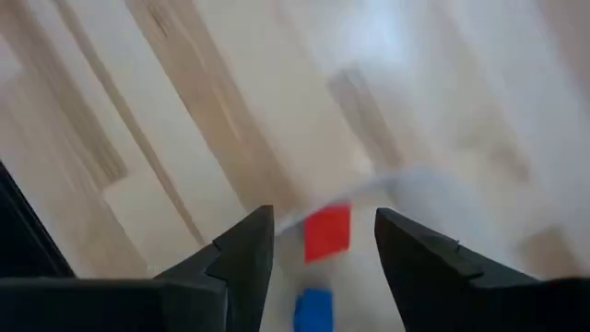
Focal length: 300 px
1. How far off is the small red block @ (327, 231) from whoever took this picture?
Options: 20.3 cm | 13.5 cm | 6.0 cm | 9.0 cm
20.3 cm
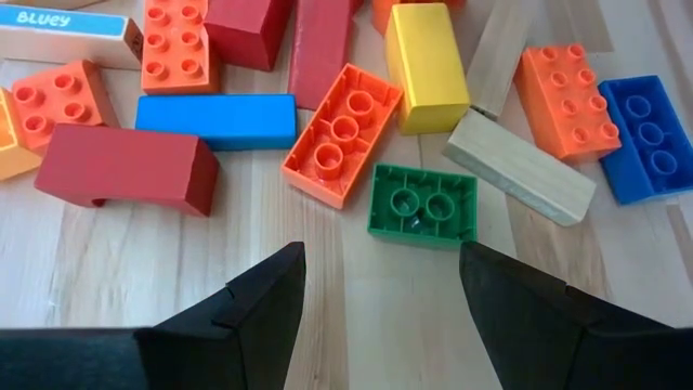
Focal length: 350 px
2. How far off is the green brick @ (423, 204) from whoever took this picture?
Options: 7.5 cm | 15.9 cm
15.9 cm
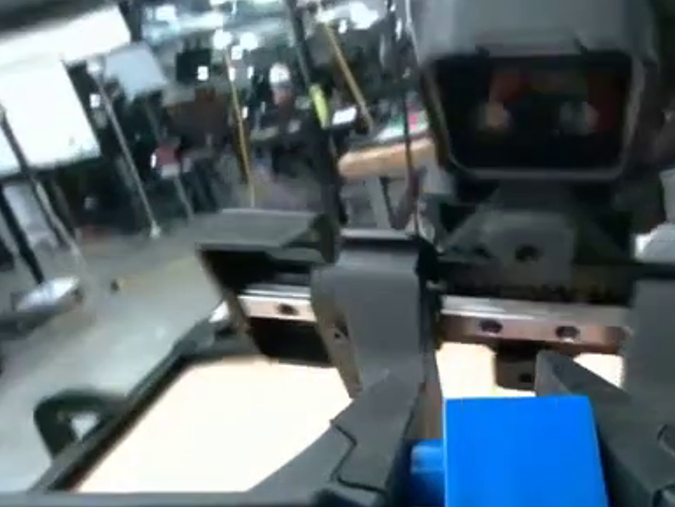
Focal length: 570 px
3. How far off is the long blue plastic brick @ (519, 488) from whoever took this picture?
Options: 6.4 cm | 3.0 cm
6.4 cm
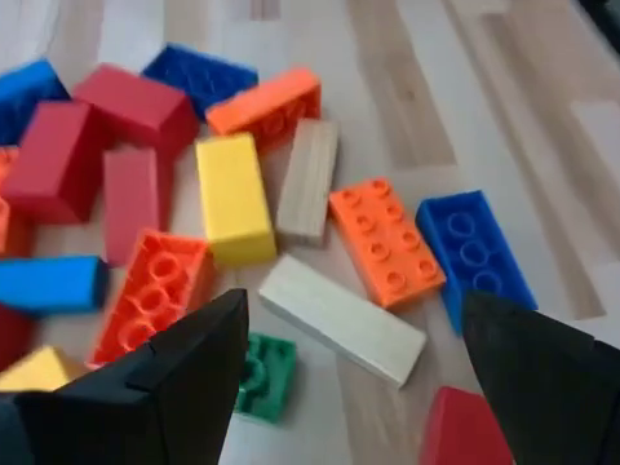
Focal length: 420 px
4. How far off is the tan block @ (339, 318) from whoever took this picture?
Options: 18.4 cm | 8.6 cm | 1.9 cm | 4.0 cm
18.4 cm
